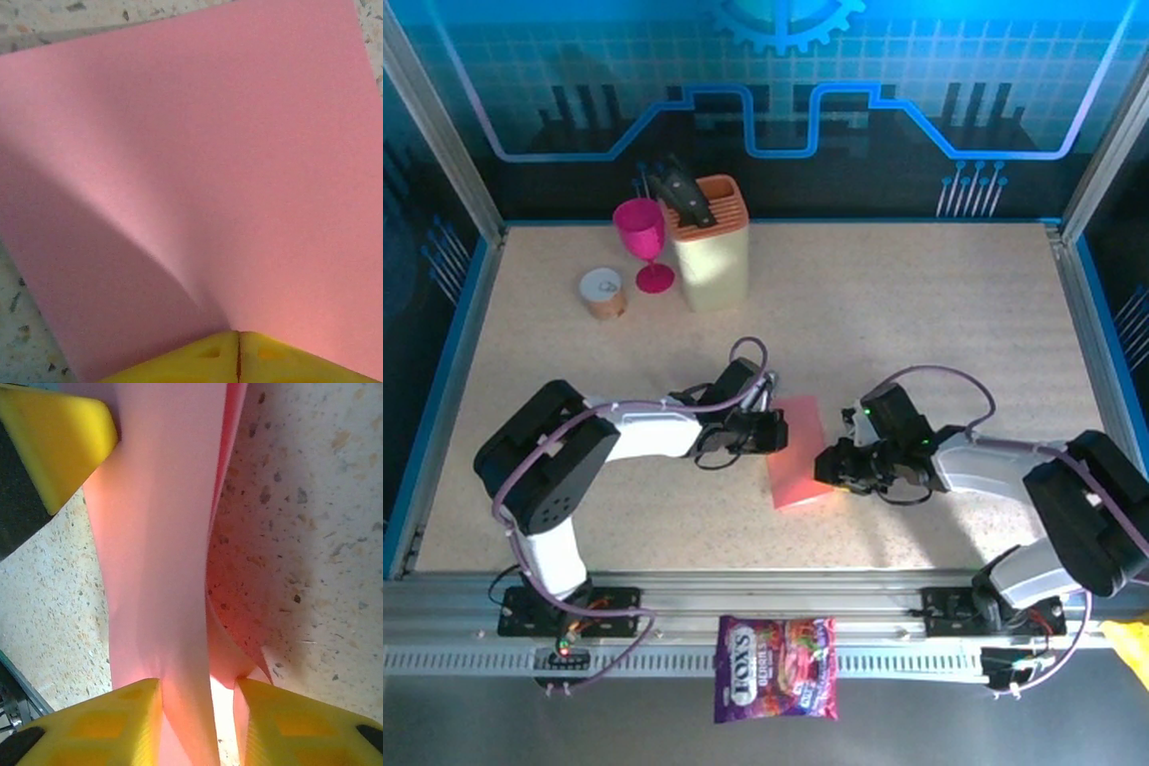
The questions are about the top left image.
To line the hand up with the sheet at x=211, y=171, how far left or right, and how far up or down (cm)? 0.6 cm to the left / 4.1 cm up
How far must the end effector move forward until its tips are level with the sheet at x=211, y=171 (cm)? 1.5 cm
